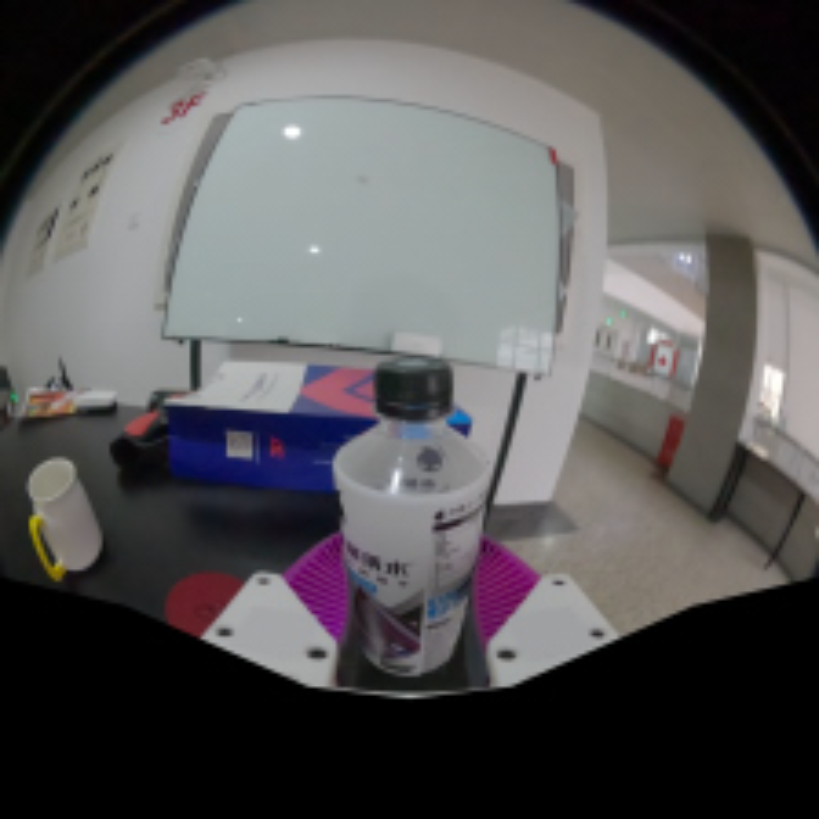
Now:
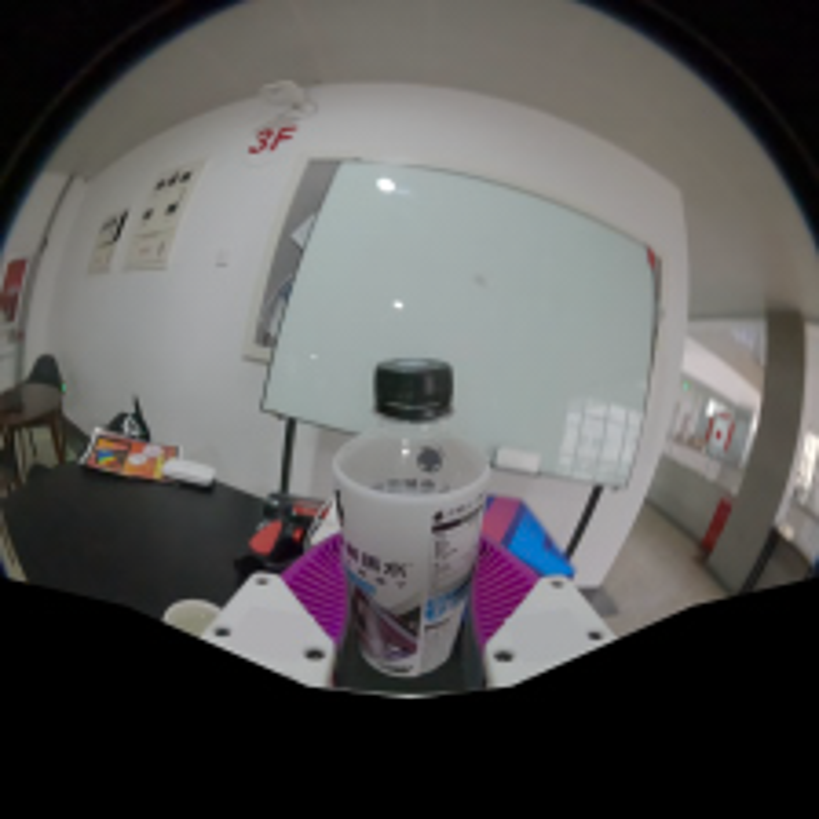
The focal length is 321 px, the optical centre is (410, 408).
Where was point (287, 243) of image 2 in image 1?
[190, 190]
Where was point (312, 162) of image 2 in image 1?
[217, 117]
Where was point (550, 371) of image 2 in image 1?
[443, 255]
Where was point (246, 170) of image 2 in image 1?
[158, 138]
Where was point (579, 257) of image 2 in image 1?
[469, 154]
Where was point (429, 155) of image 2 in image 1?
[327, 93]
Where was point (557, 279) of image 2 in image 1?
[445, 172]
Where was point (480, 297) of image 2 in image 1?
[364, 194]
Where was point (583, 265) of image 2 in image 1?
[474, 160]
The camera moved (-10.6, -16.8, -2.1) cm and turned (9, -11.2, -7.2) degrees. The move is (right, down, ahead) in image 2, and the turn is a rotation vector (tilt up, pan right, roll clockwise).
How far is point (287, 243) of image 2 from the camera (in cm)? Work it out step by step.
Match in image 1: (190, 190)
Lens distortion: too large to triangulate
Depth ~ 120.9 cm
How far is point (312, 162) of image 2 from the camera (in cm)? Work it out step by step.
Match in image 1: (217, 117)
Lens distortion: too large to triangulate
Depth ~ 113.5 cm
